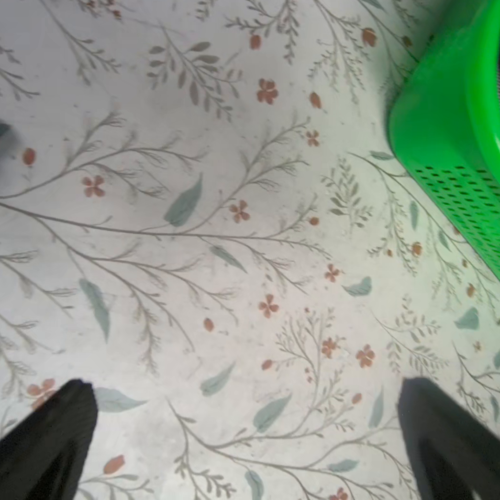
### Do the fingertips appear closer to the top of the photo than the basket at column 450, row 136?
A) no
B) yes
A

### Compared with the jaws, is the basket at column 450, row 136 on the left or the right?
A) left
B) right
B

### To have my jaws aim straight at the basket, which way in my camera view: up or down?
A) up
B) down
A

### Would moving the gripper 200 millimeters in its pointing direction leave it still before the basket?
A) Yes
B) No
B

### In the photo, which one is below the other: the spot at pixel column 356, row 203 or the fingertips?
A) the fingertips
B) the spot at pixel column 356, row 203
A

